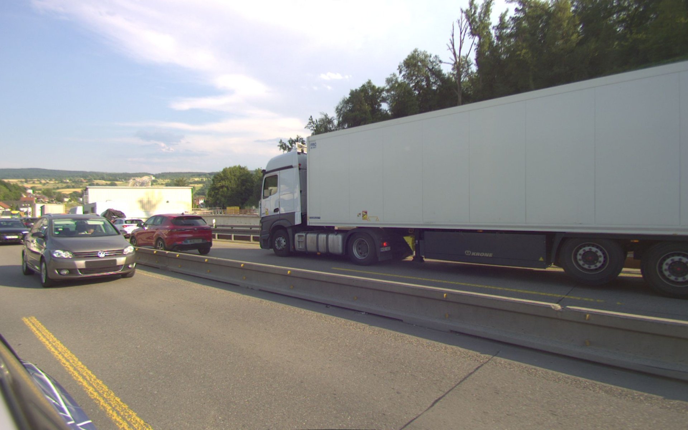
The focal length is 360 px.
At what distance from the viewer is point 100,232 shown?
964 cm

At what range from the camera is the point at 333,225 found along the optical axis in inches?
434

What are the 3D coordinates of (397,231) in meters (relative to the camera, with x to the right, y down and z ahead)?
(1.90, 0.55, 11.53)

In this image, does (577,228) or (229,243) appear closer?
(577,228)

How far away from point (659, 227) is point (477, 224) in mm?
3125

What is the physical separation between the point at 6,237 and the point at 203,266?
19.8 meters

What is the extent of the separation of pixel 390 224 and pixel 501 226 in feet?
9.35

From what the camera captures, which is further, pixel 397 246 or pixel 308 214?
pixel 308 214

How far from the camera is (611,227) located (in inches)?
261

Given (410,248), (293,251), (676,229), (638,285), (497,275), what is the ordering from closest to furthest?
(676,229) → (638,285) → (497,275) → (410,248) → (293,251)

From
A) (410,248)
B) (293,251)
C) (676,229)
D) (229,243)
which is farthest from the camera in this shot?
(229,243)

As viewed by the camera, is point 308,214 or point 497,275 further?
point 308,214

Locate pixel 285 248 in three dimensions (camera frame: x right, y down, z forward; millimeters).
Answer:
(-1880, 1184, 12710)

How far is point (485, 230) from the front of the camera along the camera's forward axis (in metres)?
8.18

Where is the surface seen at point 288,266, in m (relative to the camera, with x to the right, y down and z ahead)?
(-1.48, 1.51, 10.60)

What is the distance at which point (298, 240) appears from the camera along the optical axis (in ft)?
40.1

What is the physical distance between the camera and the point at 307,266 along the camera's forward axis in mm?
10302

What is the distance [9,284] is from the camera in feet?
26.2

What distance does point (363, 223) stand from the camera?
10.3 metres

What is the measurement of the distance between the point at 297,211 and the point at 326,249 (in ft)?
5.82

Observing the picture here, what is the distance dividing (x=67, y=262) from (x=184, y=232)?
4.34 m

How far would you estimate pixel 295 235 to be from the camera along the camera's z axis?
1234 centimetres

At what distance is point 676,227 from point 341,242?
749 centimetres
